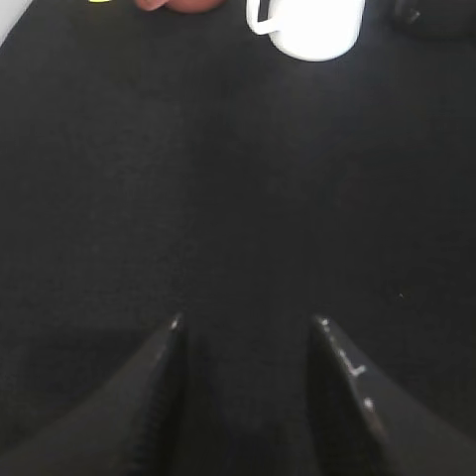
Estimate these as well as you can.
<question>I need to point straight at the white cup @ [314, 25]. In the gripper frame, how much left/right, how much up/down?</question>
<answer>right by 63 millimetres / up by 79 millimetres</answer>
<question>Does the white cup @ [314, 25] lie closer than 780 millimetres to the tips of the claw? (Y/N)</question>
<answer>Y</answer>
